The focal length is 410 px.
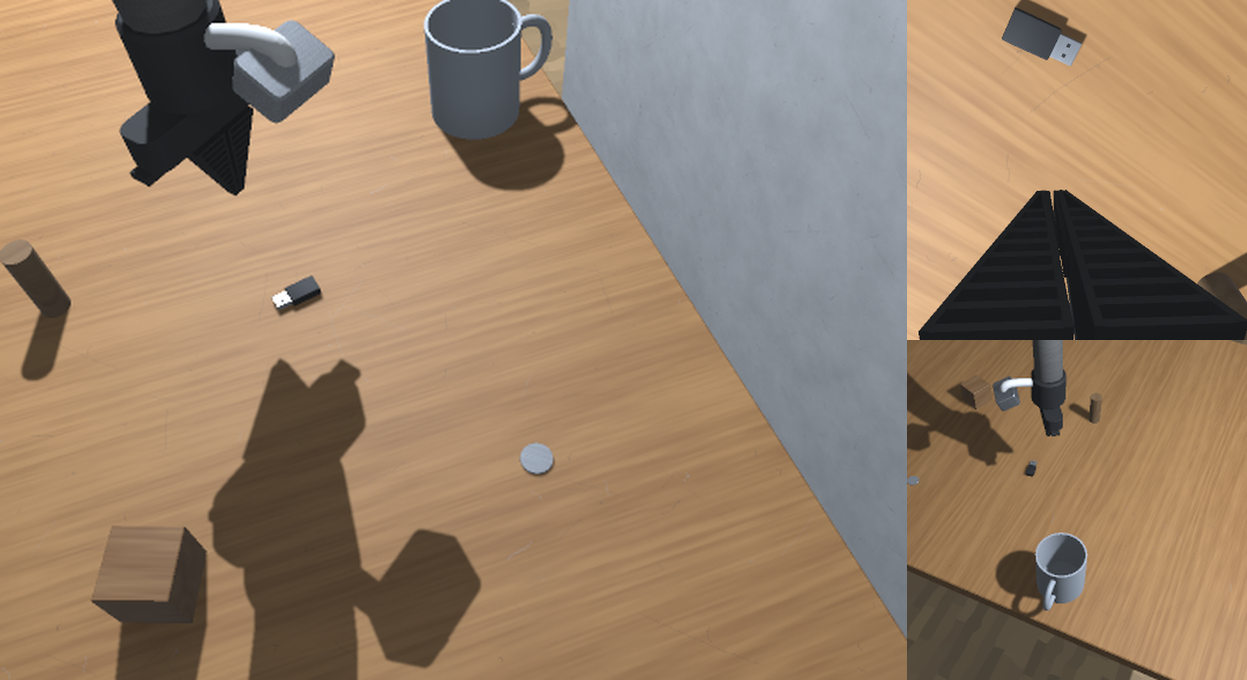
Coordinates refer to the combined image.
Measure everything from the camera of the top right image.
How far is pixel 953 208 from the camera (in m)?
0.23

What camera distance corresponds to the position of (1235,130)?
0.780 feet

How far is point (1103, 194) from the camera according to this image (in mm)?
245

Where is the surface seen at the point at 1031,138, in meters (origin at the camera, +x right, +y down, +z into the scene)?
(-0.025, -0.017, 0.222)

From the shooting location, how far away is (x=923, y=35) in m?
0.19

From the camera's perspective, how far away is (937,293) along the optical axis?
262mm

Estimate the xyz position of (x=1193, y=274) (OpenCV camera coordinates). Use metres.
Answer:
(0.073, 0.066, 0.281)

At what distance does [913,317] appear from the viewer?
268mm

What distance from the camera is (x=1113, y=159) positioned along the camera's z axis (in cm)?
23.5

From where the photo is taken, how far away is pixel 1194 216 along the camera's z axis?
261 millimetres
